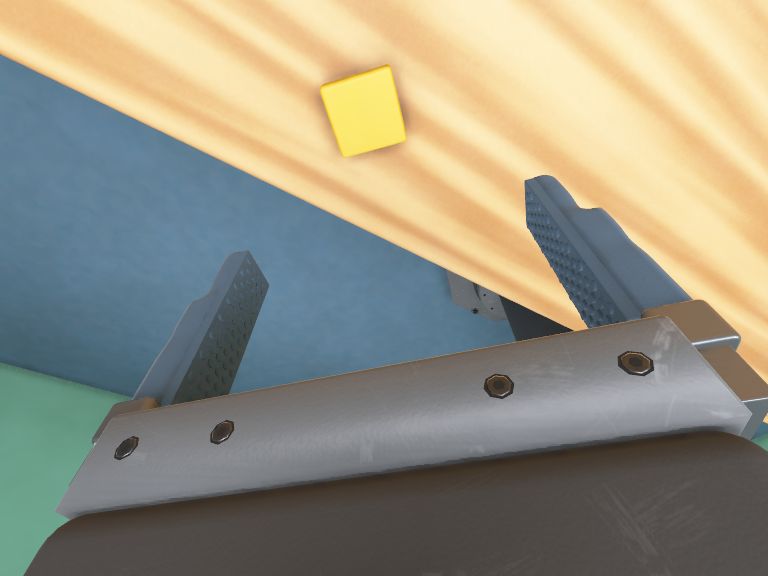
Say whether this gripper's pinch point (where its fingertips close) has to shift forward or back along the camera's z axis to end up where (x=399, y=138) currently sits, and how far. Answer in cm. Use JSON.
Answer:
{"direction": "forward", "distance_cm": 11.7}

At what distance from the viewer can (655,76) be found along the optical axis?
0.845ft

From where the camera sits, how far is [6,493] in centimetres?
130.6

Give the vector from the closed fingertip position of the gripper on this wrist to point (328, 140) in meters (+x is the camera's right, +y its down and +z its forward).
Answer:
(-0.042, -0.090, 0.130)

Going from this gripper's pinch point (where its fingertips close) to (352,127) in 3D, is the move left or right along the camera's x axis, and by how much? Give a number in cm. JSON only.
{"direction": "left", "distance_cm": 2.2}

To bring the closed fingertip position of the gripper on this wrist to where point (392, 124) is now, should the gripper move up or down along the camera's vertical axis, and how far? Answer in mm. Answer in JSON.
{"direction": "up", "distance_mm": 94}

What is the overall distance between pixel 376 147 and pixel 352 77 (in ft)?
0.156

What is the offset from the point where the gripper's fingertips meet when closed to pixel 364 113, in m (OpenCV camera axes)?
(-0.014, -0.100, 0.107)

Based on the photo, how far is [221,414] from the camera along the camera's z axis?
73 mm

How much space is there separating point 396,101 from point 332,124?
0.154 ft

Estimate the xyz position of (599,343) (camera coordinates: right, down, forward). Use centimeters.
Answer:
(3.6, 0.9, 6.2)

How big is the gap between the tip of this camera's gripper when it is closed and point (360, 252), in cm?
108.4

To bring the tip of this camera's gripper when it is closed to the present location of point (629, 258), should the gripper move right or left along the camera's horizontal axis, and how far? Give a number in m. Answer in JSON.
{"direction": "right", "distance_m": 0.060}

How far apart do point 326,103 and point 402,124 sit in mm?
54

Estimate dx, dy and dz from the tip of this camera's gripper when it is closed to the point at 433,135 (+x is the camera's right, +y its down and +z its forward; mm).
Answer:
(37, -93, 128)

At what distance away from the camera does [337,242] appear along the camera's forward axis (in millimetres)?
1205

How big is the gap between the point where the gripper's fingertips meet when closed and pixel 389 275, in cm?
113.7

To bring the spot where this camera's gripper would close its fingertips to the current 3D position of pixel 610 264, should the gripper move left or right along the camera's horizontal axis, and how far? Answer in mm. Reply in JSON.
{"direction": "right", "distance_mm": 55}

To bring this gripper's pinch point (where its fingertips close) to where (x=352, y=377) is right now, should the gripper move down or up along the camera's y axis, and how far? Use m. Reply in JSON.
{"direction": "down", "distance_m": 0.037}

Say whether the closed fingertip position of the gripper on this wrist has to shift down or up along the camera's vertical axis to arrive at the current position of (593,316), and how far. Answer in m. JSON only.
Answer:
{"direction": "down", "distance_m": 0.028}
